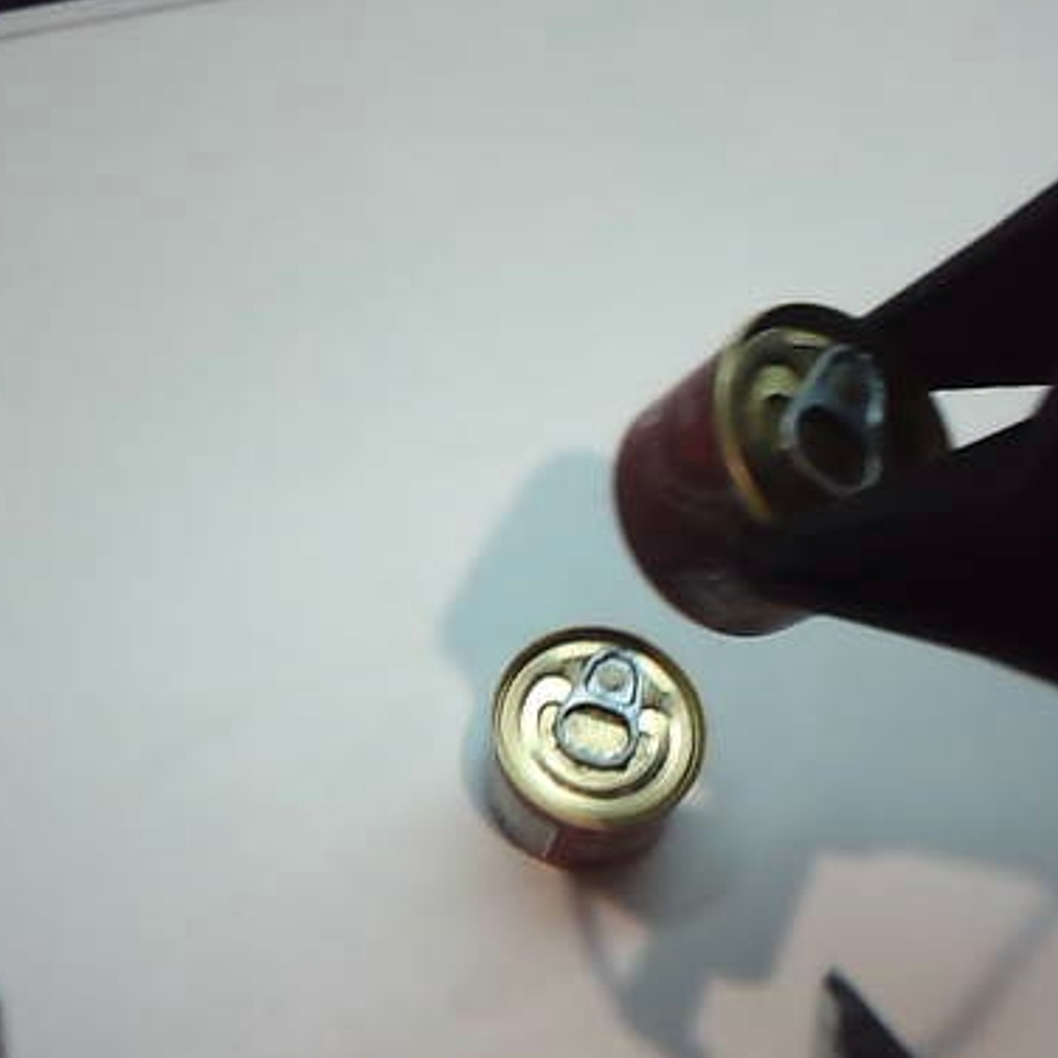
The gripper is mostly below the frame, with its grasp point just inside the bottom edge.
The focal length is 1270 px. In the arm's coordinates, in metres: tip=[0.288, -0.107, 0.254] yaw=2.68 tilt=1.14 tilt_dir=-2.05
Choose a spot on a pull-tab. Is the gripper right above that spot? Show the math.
Pull-tab: pixel (597, 721)
Where the gripper would land: below the image
Error right in the image ≈ 0.036 m
Error up in the image ≈ 0.119 m
Image right, in the arm's axes = (cos(yaw), sin(yaw)) = (cos(2.68), sin(2.68)) = (-0.895, 0.445)
Image up, in the arm's axes = (-sin(yaw), cos(yaw)) = (-0.445, -0.895)
Move = error right × image right + error up × image up = 0.036 × (-0.895, 0.445) + 0.119 × (-0.445, -0.895) = (-0.085, -0.090) m
Target = tip + move = (0.288, -0.107) + (-0.085, -0.090) = (0.203, -0.197) m
Distance to move = √((-0.085)² + (-0.090)²) = 0.124 m
Lined up (within 0.02 m)? 0.124 ≥ 0.02, so no
